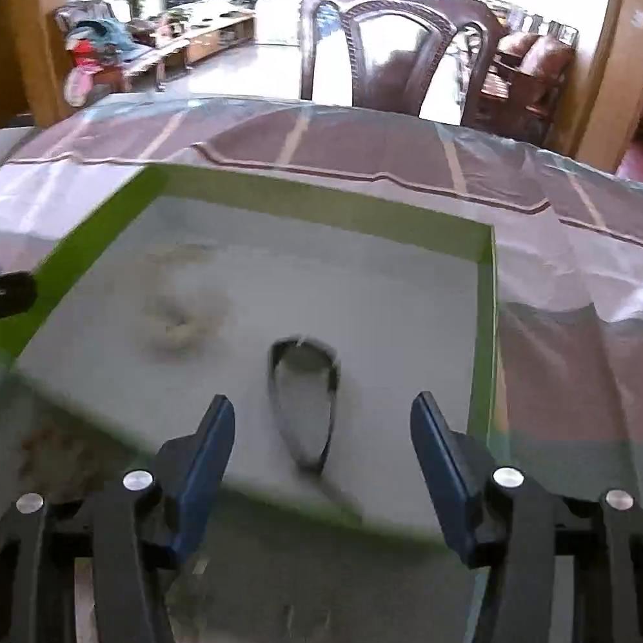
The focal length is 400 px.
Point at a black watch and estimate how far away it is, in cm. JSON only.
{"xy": [304, 399], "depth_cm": 24.0}
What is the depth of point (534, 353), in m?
0.274
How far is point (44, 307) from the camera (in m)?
0.222
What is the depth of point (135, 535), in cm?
5.7
